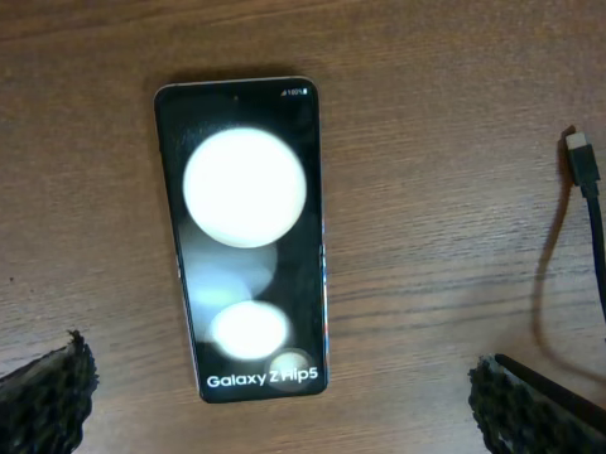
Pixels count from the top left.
**Question:** Would a ruler show the flat black rectangular phone seen at column 241, row 240 as wider than 3.5 centimetres?
**Answer:** Yes

**Question:** Can you estimate how long the flat black rectangular phone seen at column 241, row 240 is? Round it. Spell it out.
**Answer:** Sixteen centimetres

